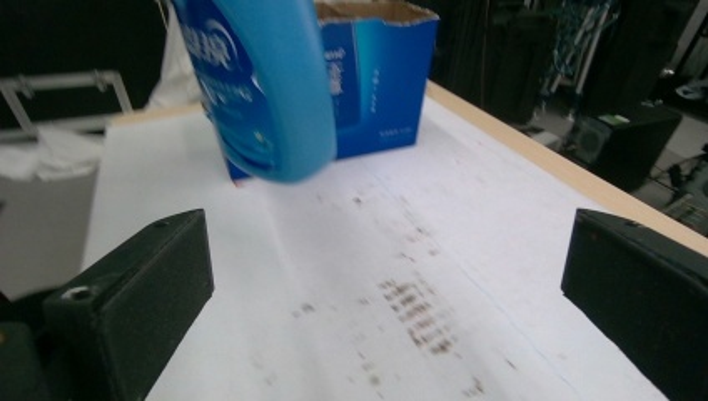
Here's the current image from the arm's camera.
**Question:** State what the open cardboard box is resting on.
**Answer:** The box is resting on the white-topped table.

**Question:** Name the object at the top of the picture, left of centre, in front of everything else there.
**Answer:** A blue plastic bottle

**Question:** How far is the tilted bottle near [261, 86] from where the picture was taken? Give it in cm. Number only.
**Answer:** 15.5

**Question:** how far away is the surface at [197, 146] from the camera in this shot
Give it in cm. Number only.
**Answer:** 47.8

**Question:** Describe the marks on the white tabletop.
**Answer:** There are scattered dark brown smudges, including a patch of short parallel streaks.

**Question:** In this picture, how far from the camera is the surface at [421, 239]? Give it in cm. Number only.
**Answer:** 34.6

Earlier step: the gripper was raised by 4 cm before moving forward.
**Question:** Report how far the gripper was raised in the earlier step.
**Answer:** 4 cm

